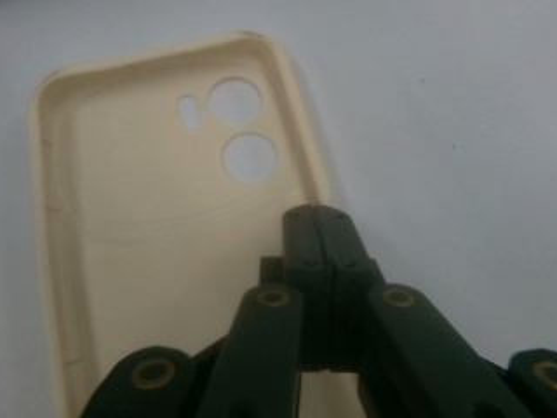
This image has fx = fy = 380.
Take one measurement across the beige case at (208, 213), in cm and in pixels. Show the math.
Physical size ≈ 8.7 cm
Edges: (40, 247), (328, 189)
Size in the image = √((328 − 40)² + (247 − 189)²) = 294 px
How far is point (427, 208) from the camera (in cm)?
11.7
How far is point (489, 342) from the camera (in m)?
0.11
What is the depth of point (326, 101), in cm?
12.6
